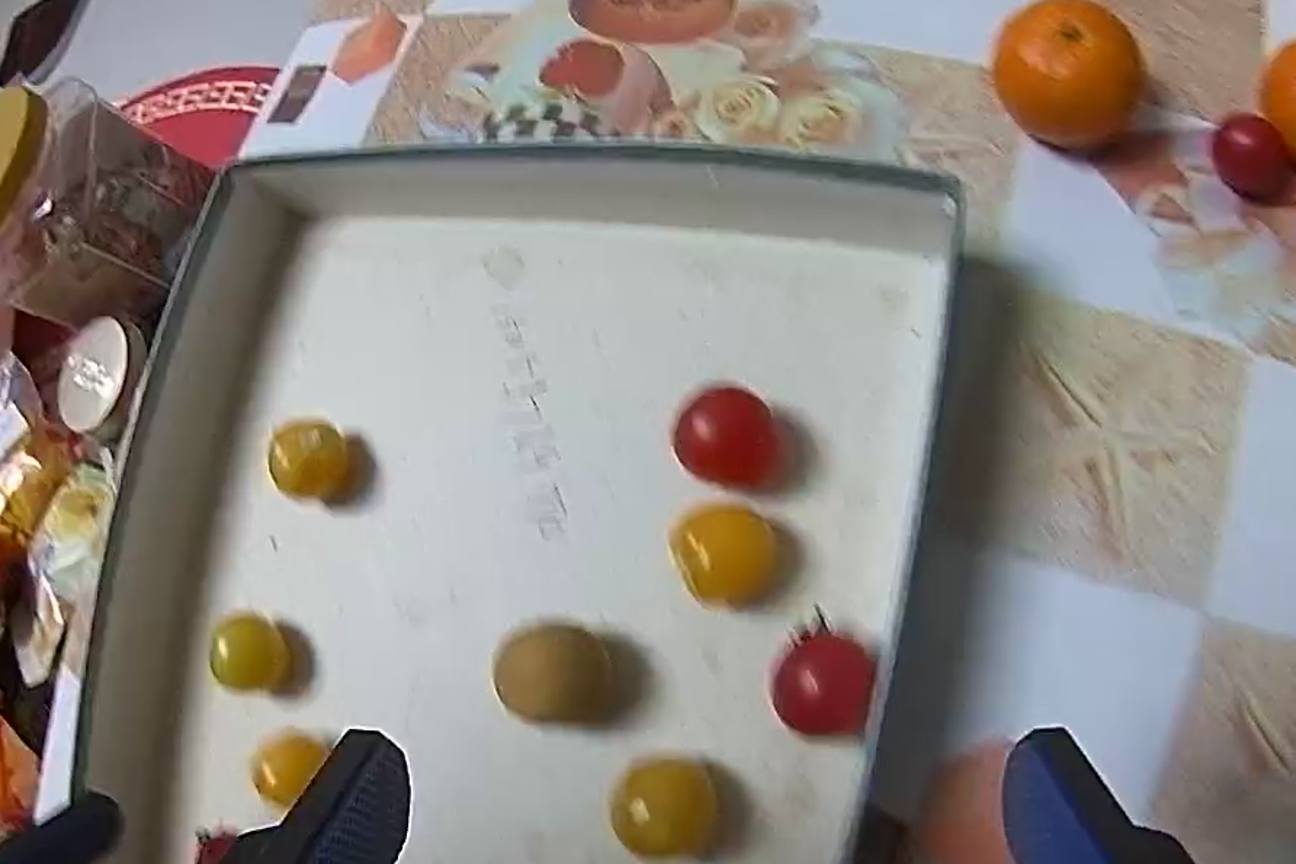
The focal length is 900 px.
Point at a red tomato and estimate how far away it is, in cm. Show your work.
Position in the image: (728, 437)
Edge pixels: (678, 419), (781, 453)
Size in pixels = sqrt((781 - 678)^2 + (453 - 419)^2) = 108 px
True size ≈ 2.3 cm
Distance = focal length * true size / size in pixels = 900 * 2.3 / 108 = 19.2 cm
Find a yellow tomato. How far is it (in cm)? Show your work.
Position in the image: (728, 548)
Edge pixels: (671, 553), (778, 553)
Size in pixels = 778 - 671 = 107 px
True size ≈ 2.2 cm
Distance = focal length * true size / size in pixels = 900 * 2.2 / 107 = 18.5 cm
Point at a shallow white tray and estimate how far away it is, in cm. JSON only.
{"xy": [510, 318], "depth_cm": 22.5}
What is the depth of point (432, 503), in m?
0.22
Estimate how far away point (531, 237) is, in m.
0.23
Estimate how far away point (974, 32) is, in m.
0.21
